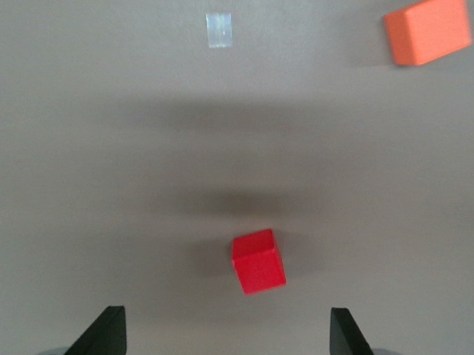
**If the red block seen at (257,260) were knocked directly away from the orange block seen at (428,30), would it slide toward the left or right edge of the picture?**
Left

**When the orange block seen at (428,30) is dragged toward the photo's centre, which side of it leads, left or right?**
Left

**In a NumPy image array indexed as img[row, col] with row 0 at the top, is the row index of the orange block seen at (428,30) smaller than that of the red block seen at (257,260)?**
Yes

